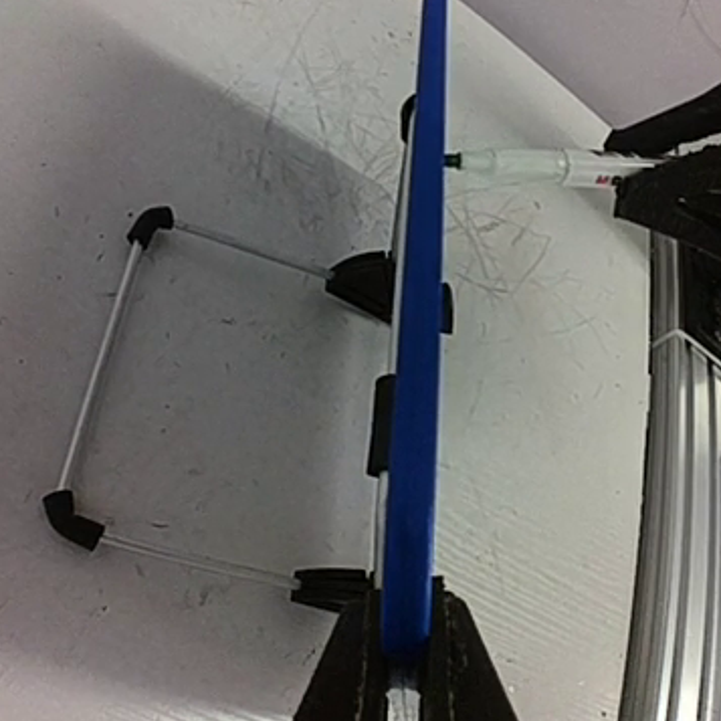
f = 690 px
* **range to the white marker from gripper tips (centimetres):** 12.5
